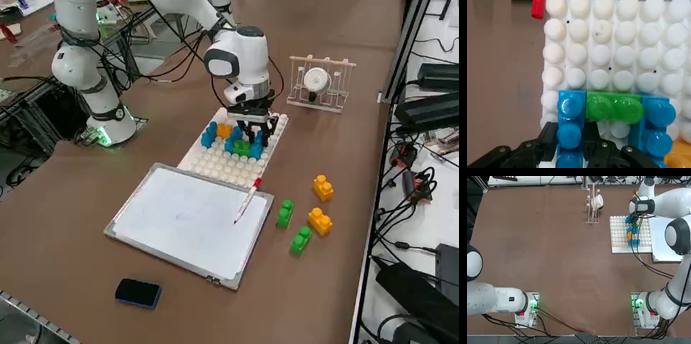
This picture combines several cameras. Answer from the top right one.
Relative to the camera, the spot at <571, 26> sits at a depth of 17.4 centimeters.
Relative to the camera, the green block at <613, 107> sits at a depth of 14.6 centimeters.
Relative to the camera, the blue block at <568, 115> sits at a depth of 12.5 centimeters.
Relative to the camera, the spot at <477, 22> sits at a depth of 22.0 centimeters.
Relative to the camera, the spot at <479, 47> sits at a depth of 22.2 centimeters.
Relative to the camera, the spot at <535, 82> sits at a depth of 21.8 centimeters.
